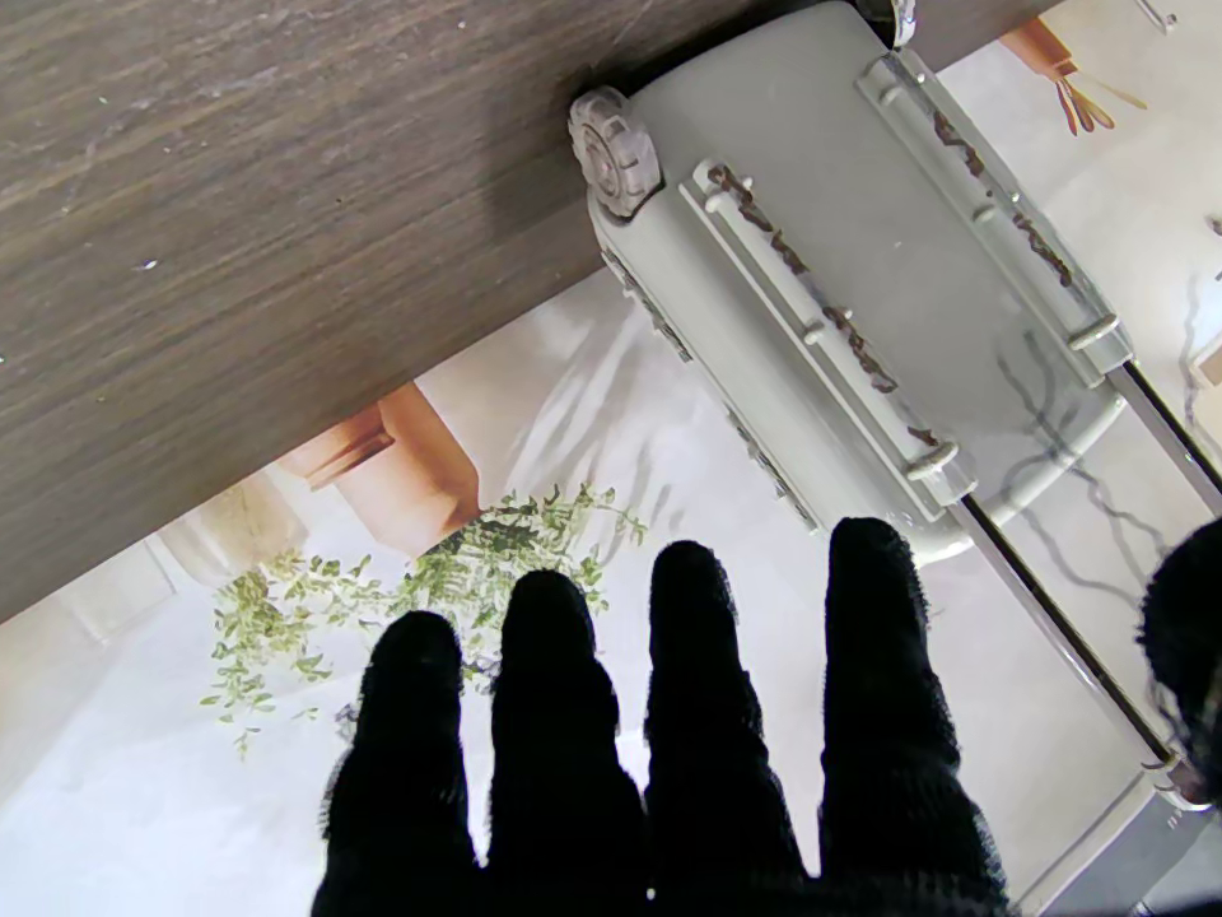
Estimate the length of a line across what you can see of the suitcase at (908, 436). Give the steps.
Real size ~ 17.9 cm
Endpoints: (800, 519), (1098, 294)
Size in the image = sqrt((1098 - 800)**2 + (519 - 294)**2) = 373 px
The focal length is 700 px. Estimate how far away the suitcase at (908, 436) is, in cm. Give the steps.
Distance = focal length * real size / size in the image = 700 * 17.9 / 373 = 33.6 cm
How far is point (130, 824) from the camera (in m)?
0.45
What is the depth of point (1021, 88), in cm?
65.4
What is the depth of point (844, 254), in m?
0.33
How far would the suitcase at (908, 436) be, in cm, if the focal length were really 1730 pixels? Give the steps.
Distance = focal length * real size / size in the image = 1730 * 17.9 / 373 = 83.0 cm
